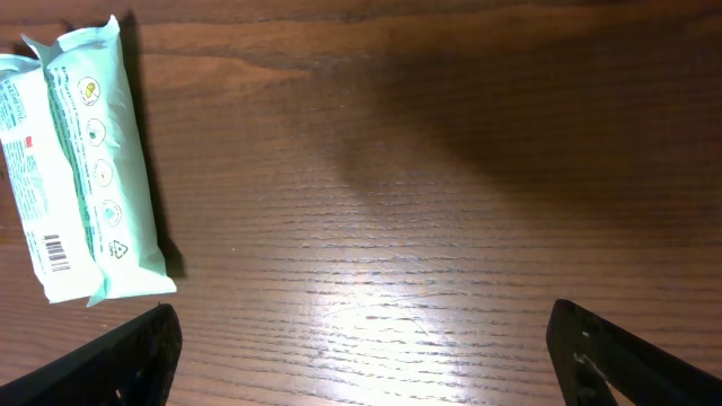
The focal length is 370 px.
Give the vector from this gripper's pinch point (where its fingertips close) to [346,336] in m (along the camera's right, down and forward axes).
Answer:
(-0.005, 0.028, 0.075)

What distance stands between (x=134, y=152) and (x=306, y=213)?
90 mm

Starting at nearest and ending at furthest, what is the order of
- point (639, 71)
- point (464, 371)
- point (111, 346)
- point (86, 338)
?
point (111, 346), point (639, 71), point (464, 371), point (86, 338)

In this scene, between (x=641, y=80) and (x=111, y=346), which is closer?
(x=111, y=346)

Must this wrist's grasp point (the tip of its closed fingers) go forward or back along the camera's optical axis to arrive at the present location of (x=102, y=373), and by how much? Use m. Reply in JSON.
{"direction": "back", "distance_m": 0.027}

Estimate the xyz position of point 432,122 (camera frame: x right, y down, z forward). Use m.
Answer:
(0.031, -0.032, 0.149)

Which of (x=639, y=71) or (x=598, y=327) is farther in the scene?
(x=639, y=71)

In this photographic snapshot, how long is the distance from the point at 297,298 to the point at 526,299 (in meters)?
0.101

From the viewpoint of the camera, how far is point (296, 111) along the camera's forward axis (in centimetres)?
16.3

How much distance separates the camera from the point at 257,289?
0.585ft

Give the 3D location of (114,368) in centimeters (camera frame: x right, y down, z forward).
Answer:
(-4.8, 3.3, 7.2)

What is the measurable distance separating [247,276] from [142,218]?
0.190ft

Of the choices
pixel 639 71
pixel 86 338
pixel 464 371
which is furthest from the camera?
pixel 86 338

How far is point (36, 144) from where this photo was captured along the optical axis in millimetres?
175

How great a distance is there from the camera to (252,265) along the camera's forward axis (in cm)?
17.8

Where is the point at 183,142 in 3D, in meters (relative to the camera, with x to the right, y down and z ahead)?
(-0.085, -0.029, 0.179)

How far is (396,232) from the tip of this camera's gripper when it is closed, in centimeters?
6.9

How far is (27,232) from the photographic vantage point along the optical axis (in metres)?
0.187

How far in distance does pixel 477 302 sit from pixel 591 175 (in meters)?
0.067

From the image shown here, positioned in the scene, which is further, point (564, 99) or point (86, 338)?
point (86, 338)

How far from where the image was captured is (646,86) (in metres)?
0.130

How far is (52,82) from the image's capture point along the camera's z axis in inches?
6.63

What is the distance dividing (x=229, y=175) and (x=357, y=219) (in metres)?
0.066

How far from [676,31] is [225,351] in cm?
23.3

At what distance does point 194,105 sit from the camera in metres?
0.175

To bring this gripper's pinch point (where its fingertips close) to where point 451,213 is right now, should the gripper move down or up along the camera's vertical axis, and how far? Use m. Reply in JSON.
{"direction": "up", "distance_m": 0.030}

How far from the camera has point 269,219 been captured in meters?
0.172
